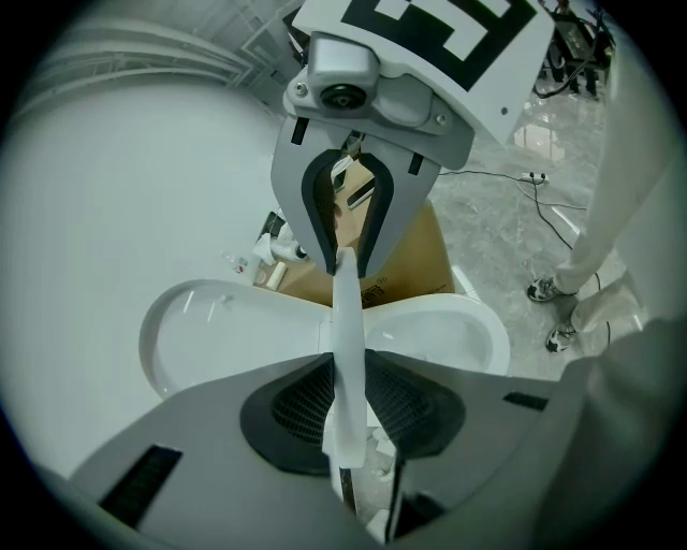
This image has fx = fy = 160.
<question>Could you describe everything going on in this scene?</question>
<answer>A grey gripper in the foreground holds a long white object, and a second grey gripper with a black-and-white square marker reaches toward it from above. Behind them are two rounded white dish-like shapes and a brown cardboard box, with a white surface on the left. On the right, someone in light trousers and sneakers stands on a shiny grey floor with cables running across it.</answer>
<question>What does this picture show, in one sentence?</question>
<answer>A fisheye view shows two grey grippers meeting at a long white object above rounded white dish-like shapes and a cardboard box, with a person standing to the right.</answer>
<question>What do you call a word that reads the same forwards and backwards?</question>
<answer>A palindrome</answer>
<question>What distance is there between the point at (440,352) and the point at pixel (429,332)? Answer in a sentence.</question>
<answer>Measured point to point, the point at (440,352) and the point at pixel (429,332) are 0.110 m apart.</answer>
